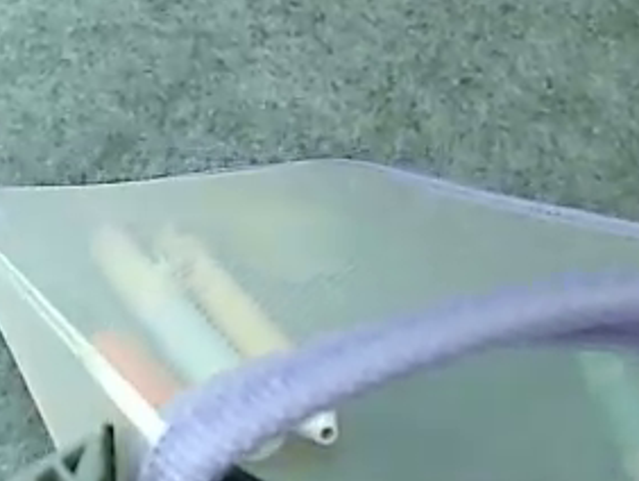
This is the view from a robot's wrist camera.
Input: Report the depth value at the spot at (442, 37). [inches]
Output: Depth: 14.0 inches.
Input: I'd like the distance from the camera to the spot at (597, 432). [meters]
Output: That's 0.281 meters.
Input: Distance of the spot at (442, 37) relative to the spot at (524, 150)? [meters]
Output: It comes to 0.048 meters.
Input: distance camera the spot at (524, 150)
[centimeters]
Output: About 34.7 centimeters.
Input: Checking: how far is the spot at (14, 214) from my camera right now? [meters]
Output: The camera is 0.288 meters from the spot at (14, 214).
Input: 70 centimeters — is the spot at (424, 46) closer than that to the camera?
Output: Yes.
